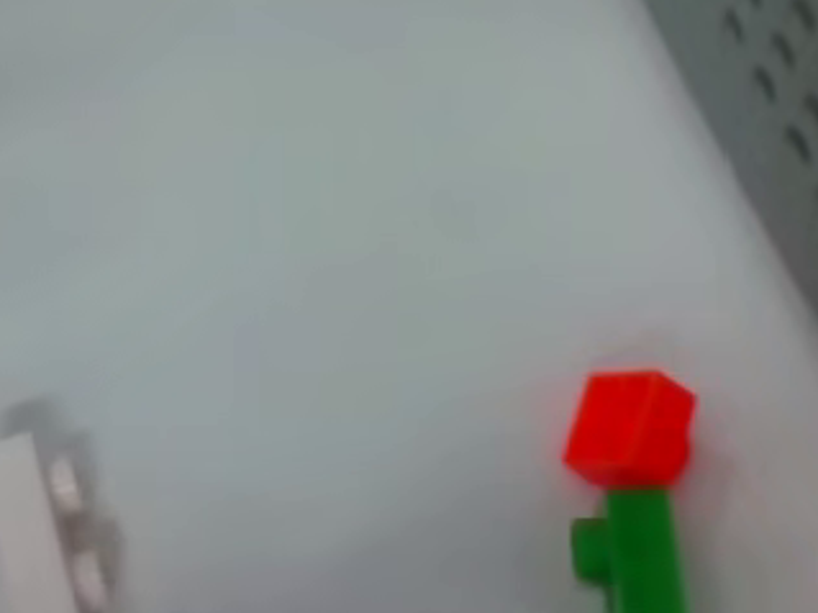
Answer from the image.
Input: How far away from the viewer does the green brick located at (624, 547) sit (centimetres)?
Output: 23.2 centimetres.
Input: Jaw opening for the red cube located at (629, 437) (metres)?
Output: 0.017 metres.
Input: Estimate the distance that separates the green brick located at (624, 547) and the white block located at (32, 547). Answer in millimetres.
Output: 89 millimetres.
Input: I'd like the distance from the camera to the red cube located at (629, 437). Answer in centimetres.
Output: 23.7 centimetres.
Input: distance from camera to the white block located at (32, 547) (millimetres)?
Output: 239 millimetres.
